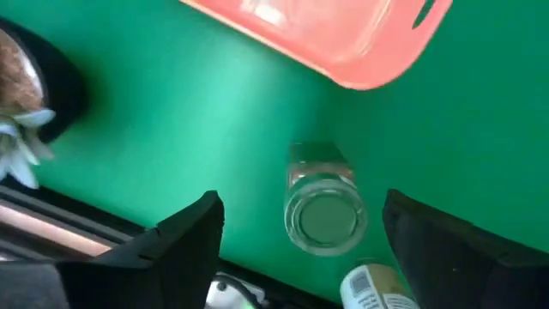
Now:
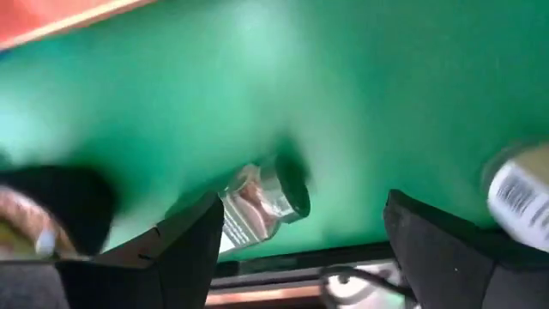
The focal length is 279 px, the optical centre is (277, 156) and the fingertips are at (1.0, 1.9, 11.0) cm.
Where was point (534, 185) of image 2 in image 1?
[371, 284]
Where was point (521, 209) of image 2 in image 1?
[358, 293]
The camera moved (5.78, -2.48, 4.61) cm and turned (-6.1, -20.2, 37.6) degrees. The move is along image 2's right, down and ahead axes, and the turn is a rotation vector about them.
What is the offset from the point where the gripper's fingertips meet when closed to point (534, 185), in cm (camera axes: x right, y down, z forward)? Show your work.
Same point in image 1: (371, 284)
Lens distortion: small
Corrected for the turn = (371, 284) rotated by (6.1, 20.2, -37.6) degrees = (558, 142)
Parallax in y = 142 - 185 = -43 px
Pixels from centre = 142 - 156 = -14 px
Depth = (focal length · move down - pixels from centre · move ahead) / parallax = (279 · (-2.48) - (-14) · 4.61) / (-43) = (-691.92 - (-64.54)) / (-43) = -627.38 / (-43) = 14.6 cm
Right of the camera ≈ 13.7 cm
Down from the camera ≈ 1.5 cm
From the fingertips = (right, down, depth) - fingertips = (13.7, 1.5, 14.6) - (1.0, 1.9, 11.0) = (12.7, -0.4, 3.6) cm
Would the fingertips close on that exact spot? no
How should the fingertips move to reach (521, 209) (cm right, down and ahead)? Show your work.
Same point in image 1: (358, 293)
Lens distortion: small
Corrected for the turn = (358, 293) rotated by (6.1, 20.2, -37.6) degrees = (548, 160)
Parallax in y = 160 - 209 = -49 px
Pixels from centre = 160 - 156 = 4 px
Depth = (focal length · move down - pixels from centre · move ahead) / parallax = (279 · (-2.48) - 4 · 4.61) / (-49) = (-691.92 - 18.44) / (-49) = -710.36 / (-49) = 14.5 cm
Right of the camera ≈ 12.9 cm
Down from the camera ≈ 2.8 cm
From the fingertips = (right, down, depth) - fingertips = (12.9, 2.8, 14.5) - (1.0, 1.9, 11.0) = (11.9, 0.9, 3.5) cm
Would the fingertips close on that exact spot? no
